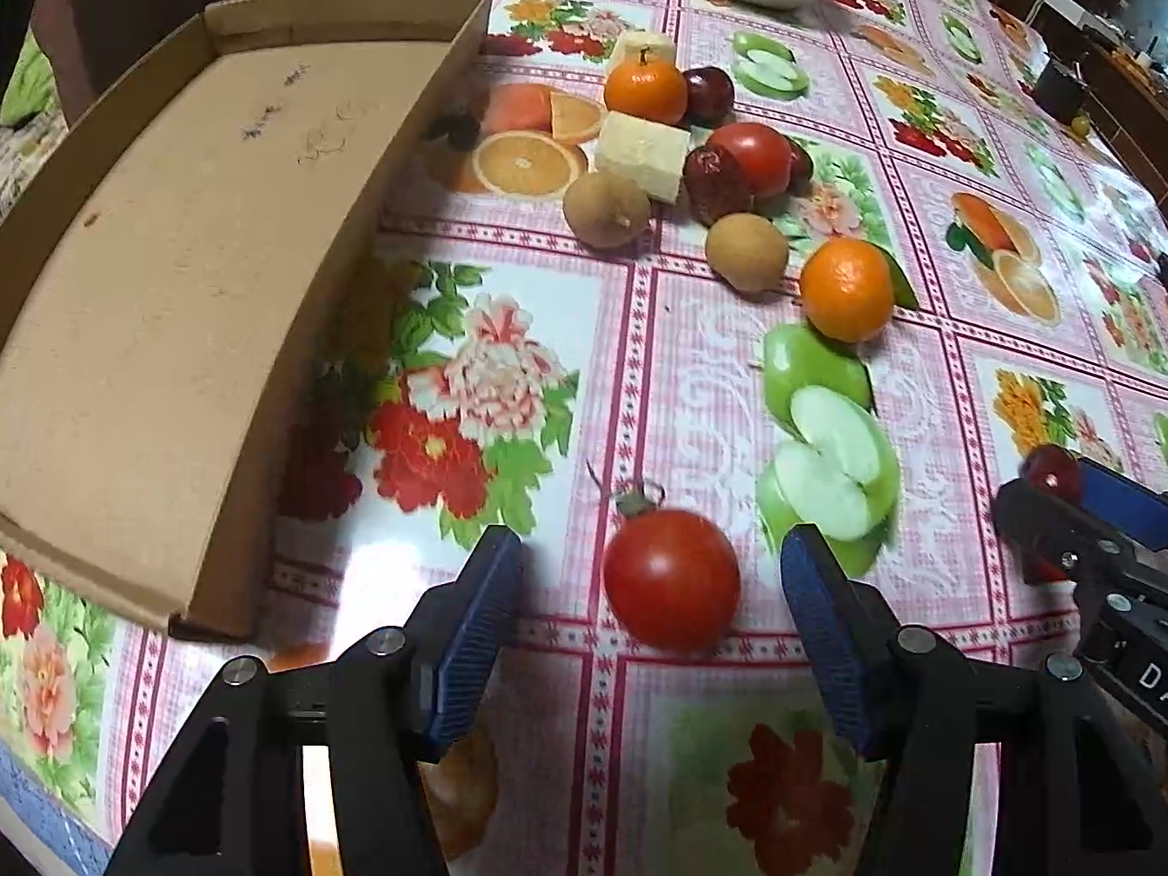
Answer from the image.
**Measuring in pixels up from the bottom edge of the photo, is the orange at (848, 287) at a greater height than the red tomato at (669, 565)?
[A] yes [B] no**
A

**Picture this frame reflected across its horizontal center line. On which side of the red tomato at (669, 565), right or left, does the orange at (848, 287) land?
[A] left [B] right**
B

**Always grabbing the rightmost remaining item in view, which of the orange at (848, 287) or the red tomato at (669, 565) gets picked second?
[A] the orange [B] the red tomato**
B

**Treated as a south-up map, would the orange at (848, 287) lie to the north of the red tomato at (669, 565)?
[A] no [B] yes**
A

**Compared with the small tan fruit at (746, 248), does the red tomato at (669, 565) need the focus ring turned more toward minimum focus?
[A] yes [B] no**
A

